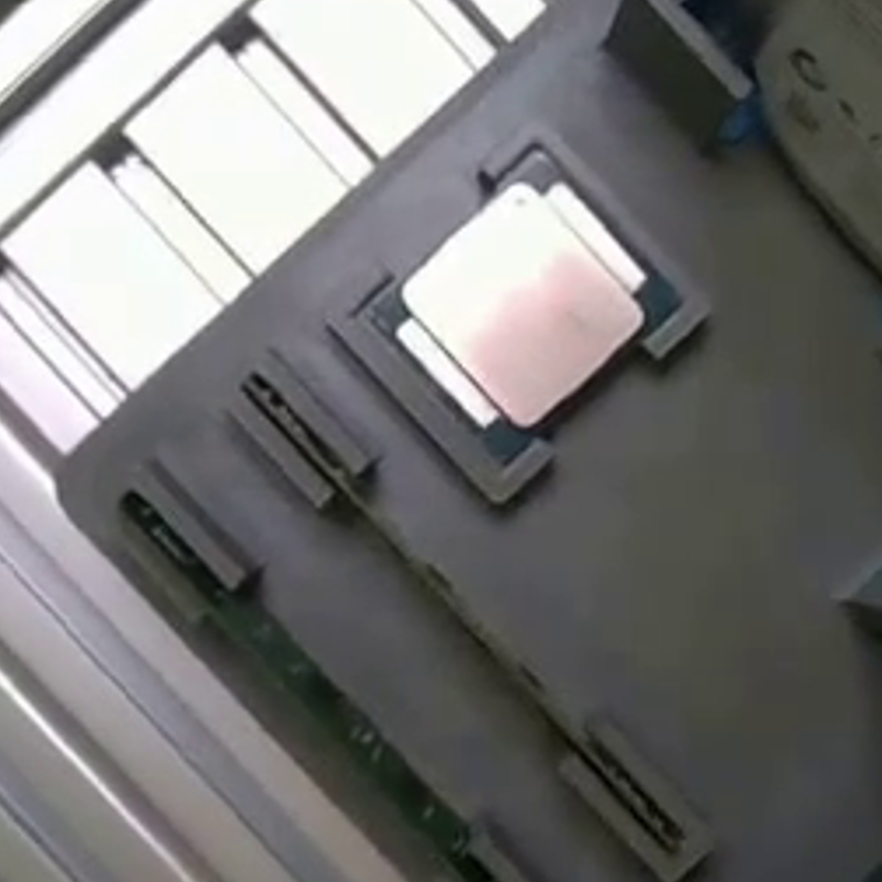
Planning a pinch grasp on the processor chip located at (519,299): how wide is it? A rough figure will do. Approximately 4 cm
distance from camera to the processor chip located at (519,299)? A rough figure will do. Approximately 30 cm
